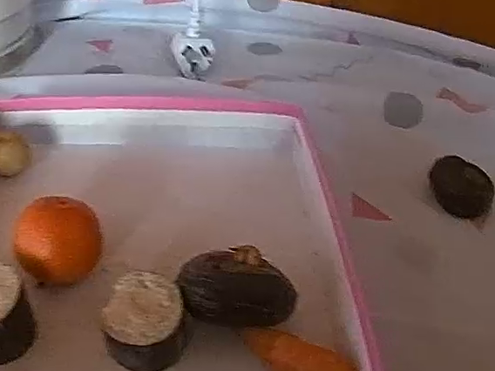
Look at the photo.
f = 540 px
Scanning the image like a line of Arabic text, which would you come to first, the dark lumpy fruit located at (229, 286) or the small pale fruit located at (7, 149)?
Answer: the dark lumpy fruit
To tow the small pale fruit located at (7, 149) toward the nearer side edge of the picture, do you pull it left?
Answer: yes
